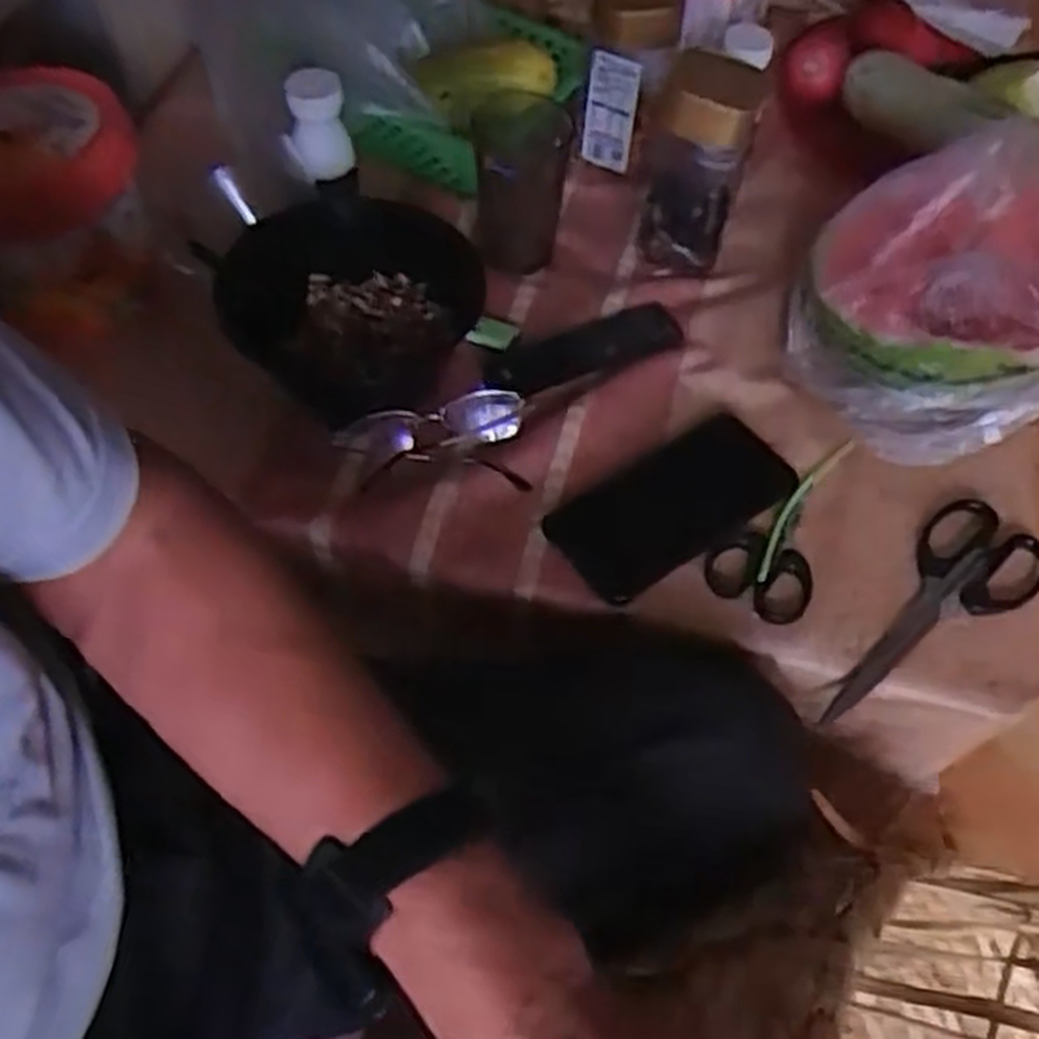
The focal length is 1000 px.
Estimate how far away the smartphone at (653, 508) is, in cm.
64.4
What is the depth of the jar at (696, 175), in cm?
72.8
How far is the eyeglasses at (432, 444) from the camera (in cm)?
64.6
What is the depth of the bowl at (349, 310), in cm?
67.6
